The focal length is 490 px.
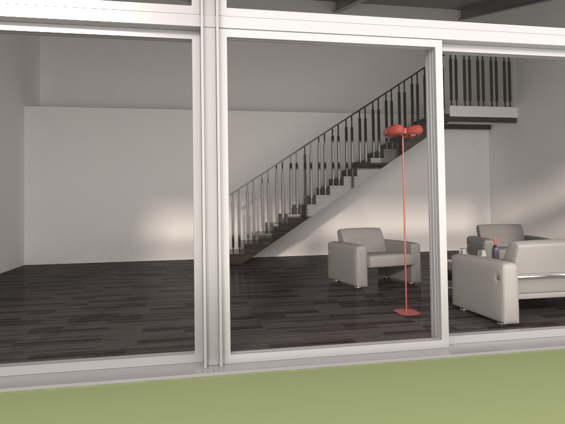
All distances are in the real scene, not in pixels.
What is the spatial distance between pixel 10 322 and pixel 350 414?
11.6 ft

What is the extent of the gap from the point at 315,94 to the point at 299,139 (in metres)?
1.69

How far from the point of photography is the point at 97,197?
9.46 meters

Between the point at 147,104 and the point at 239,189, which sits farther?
the point at 147,104

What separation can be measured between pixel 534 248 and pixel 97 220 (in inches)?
307

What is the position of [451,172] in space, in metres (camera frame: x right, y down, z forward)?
(3.75, -0.46, 10.84)

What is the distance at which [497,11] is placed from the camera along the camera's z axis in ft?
34.6

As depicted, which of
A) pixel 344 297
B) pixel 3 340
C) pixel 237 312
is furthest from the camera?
pixel 344 297

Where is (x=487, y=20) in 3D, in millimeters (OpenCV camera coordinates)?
(4624, -3898, 11029)

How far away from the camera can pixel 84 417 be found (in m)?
2.45

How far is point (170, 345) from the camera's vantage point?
370 cm

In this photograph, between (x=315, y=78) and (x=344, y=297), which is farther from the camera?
(x=315, y=78)

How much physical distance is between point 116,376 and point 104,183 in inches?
279

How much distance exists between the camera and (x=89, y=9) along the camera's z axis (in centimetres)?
307

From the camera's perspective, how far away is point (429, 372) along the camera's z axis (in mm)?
3013

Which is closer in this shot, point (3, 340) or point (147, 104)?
point (3, 340)

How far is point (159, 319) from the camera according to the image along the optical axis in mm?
4564

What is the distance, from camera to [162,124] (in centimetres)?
973

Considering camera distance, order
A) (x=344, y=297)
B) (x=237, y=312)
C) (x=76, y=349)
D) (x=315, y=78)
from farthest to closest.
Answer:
(x=315, y=78)
(x=344, y=297)
(x=237, y=312)
(x=76, y=349)

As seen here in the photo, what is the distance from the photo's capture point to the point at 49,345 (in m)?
3.74

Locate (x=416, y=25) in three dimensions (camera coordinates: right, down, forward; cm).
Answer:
(96, -120, 348)

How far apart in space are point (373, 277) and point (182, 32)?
187 inches

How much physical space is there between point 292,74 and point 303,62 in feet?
1.30
